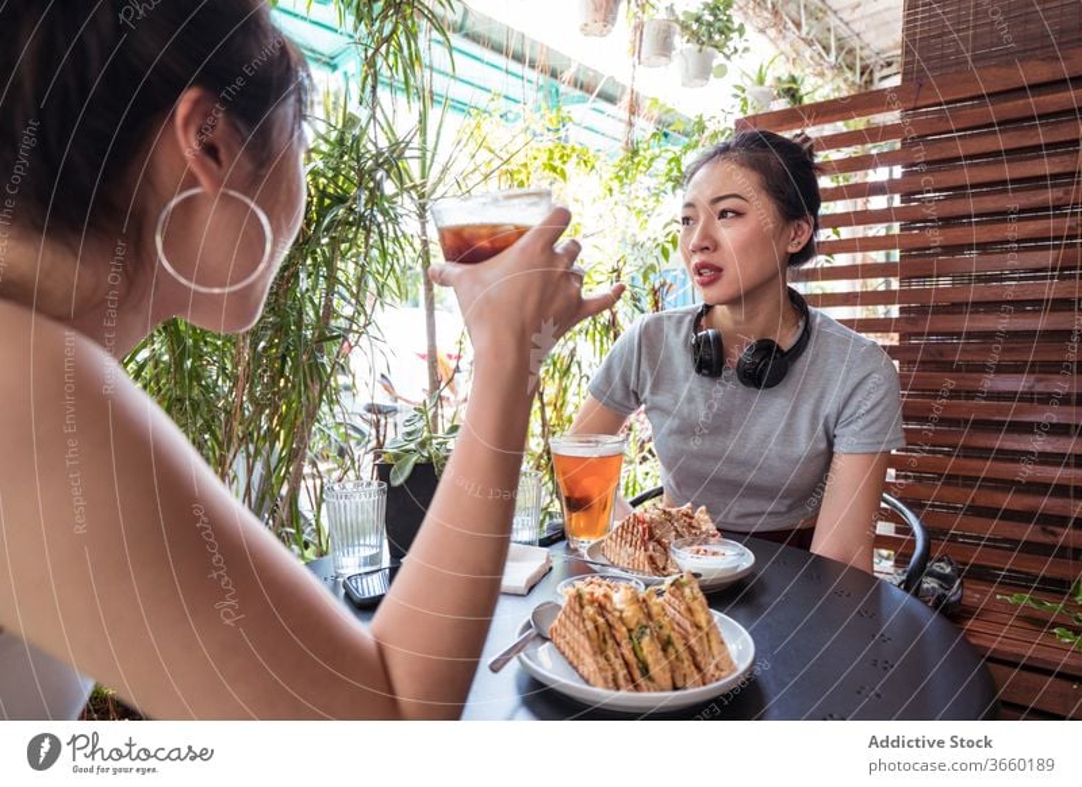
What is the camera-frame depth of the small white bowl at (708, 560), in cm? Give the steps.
Edge pixels: (675, 563), (755, 557)
Physical span across the view ≈ 7.3 cm
Span in pixels = sqrt((755 - 675)^2 + (563 - 557)^2) = 80 px
Focal length ≈ 640 px
Depth = focal length * physical span / span in pixels = 640 * 7.3 / 80 = 58.4 cm
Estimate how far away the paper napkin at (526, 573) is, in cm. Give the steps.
Edge pixels: (524, 544), (524, 596)
Physical span across the view ≈ 4.8 cm
Span in pixels = 596 - 544 = 52 px
Depth = focal length * physical span / span in pixels = 640 * 4.8 / 52 = 59.1 cm
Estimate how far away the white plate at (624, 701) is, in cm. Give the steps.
Edge pixels: (530, 676), (754, 641)
Physical span across the view ≈ 13.1 cm
Span in pixels = sqrt((754 - 530)^2 + (676 - 641)^2) = 227 px
Depth = focal length * physical span / span in pixels = 640 * 13.1 / 227 = 36.9 cm
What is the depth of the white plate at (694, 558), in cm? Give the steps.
Edge pixels: (584, 561), (755, 556)
Physical span across the view ≈ 15.0 cm
Span in pixels = sqrt((755 - 584)^2 + (561 - 556)^2) = 171 px
Depth = focal length * physical span / span in pixels = 640 * 15.0 / 171 = 56.1 cm
